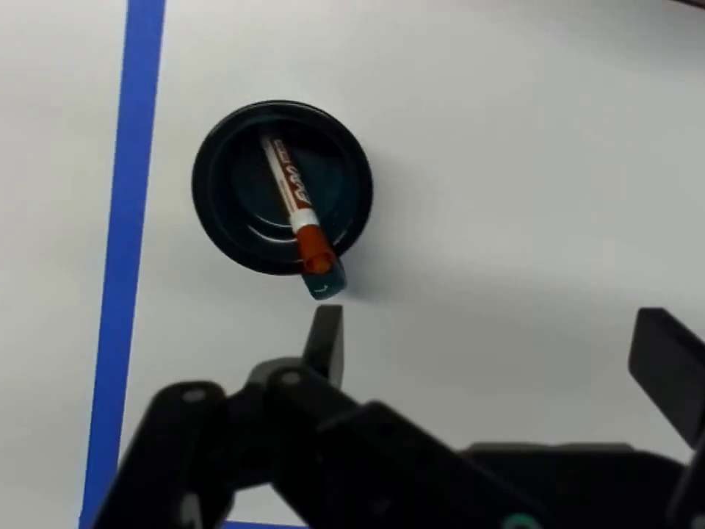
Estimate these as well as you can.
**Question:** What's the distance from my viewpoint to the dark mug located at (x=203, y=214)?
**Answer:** Depth: 318 millimeters.

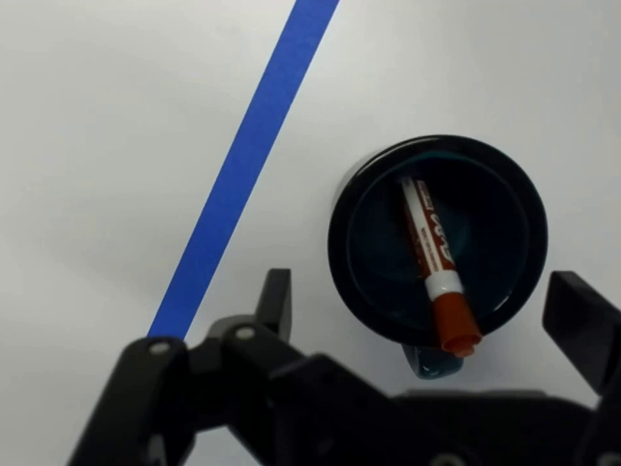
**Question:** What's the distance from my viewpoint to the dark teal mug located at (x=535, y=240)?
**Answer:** Depth: 221 millimeters.

